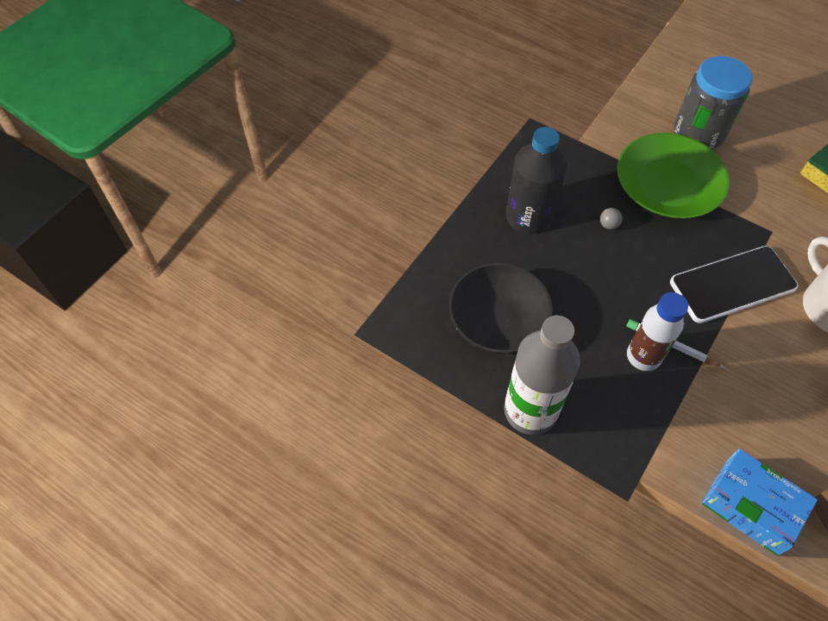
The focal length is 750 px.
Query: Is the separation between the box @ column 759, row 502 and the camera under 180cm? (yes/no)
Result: yes
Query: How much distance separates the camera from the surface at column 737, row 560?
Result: 150.6cm
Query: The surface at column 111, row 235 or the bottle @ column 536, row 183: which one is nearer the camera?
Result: the bottle @ column 536, row 183
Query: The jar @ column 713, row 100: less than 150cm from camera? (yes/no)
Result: yes
